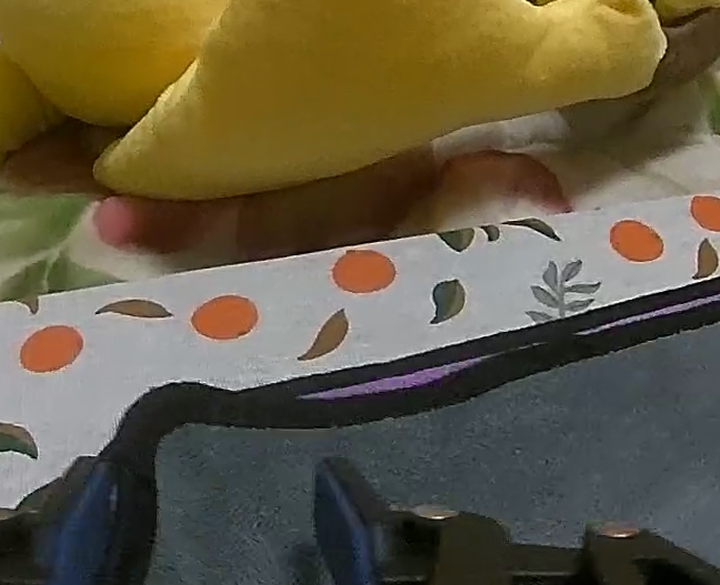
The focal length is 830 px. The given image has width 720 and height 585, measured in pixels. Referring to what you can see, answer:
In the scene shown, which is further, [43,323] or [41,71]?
[41,71]

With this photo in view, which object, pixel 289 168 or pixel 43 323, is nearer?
pixel 43 323

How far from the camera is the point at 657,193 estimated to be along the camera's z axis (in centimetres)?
36.8

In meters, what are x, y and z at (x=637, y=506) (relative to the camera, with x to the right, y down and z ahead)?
(0.070, 0.052, 0.193)

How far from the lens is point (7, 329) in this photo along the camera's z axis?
10.21 inches

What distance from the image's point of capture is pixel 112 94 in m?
0.322

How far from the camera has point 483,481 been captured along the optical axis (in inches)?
7.92

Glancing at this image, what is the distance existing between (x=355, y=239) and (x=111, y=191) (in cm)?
10.7

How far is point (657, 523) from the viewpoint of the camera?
0.188 meters

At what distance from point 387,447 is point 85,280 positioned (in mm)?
156

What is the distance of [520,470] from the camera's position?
204 mm

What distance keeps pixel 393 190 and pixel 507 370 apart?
13.3 centimetres

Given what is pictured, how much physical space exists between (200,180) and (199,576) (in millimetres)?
164

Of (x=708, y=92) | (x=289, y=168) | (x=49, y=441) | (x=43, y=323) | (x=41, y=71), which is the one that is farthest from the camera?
(x=708, y=92)

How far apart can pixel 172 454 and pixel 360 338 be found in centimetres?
7.3

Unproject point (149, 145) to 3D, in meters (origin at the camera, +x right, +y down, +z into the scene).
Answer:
(-0.076, -0.054, 0.294)

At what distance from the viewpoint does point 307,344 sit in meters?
0.253

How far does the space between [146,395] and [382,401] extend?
6.9 centimetres

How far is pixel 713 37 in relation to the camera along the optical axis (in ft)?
1.180

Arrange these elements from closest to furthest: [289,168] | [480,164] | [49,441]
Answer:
[49,441] → [289,168] → [480,164]

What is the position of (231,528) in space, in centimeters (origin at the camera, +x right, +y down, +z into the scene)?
(-2.9, 5.6, 18.9)

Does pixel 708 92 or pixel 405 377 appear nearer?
pixel 405 377

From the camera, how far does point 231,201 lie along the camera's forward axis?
0.336 metres
